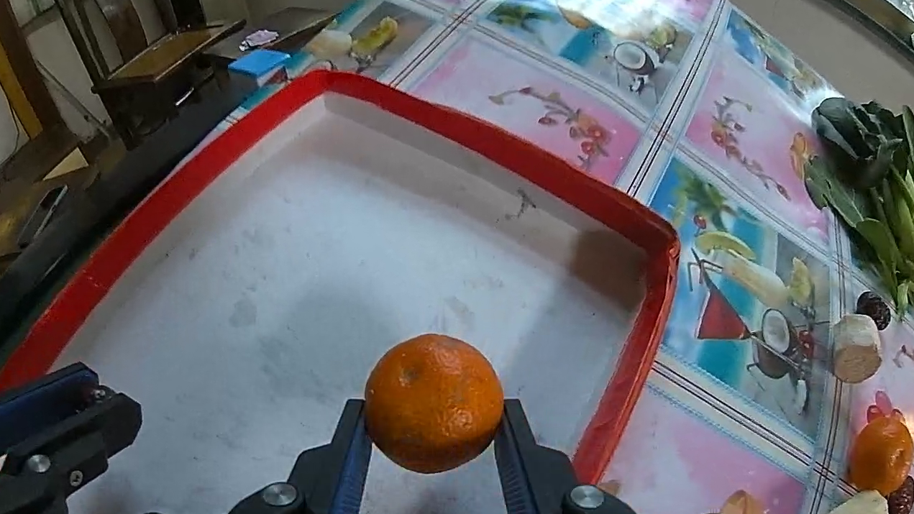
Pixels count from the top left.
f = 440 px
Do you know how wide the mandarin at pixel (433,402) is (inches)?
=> 1.4 in
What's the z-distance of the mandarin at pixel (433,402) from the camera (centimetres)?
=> 10.3 cm
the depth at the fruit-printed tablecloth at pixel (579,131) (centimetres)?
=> 21.3 cm
